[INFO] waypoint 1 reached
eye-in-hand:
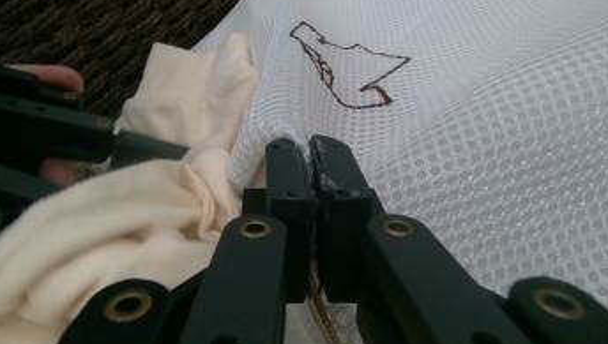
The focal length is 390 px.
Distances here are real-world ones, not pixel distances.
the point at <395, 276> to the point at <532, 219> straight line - 8.6 cm
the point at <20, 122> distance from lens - 13.6 cm
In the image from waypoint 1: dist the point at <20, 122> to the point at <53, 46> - 9.8 cm
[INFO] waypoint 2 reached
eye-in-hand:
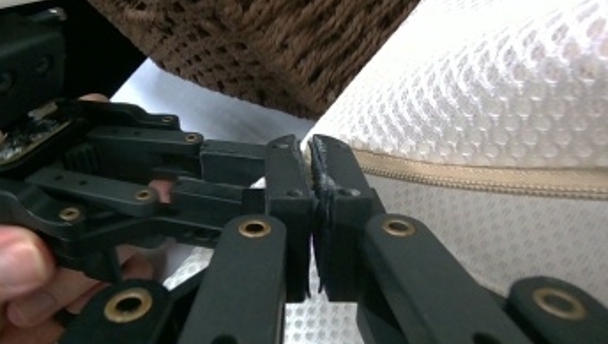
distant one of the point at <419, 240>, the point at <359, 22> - the point at <359, 22>
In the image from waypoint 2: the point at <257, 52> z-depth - 16.5 cm
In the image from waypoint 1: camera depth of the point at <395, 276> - 6.2 cm
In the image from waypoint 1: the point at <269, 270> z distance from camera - 6.2 cm
